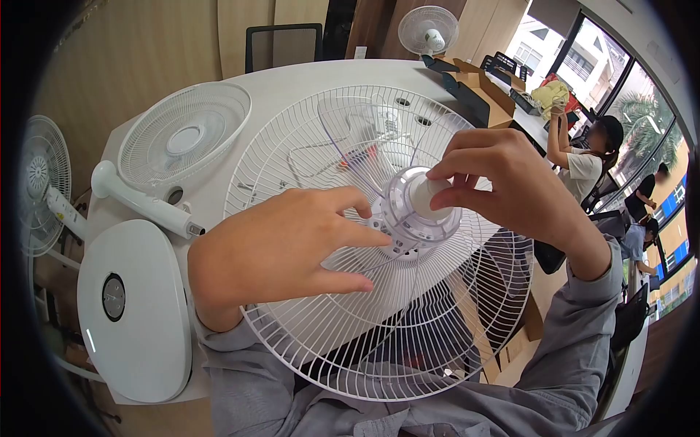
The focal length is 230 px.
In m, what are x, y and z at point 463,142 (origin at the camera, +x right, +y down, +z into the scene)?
(0.086, -0.051, 0.170)

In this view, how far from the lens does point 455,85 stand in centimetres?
70.6

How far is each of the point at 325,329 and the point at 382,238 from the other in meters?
0.162

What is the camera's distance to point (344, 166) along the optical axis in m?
0.324

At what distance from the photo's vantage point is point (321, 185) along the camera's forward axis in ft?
0.975

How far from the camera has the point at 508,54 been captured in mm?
6849

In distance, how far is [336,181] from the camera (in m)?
0.300

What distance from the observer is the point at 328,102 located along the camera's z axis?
0.389 metres

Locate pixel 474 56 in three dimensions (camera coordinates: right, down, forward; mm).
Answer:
(1410, -1824, 2086)

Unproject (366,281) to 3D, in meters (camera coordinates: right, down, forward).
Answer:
(0.005, 0.068, 0.184)

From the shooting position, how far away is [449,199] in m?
0.188

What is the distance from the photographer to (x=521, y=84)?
1.188 m

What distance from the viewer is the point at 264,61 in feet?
4.198

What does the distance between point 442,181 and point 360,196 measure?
0.083 m
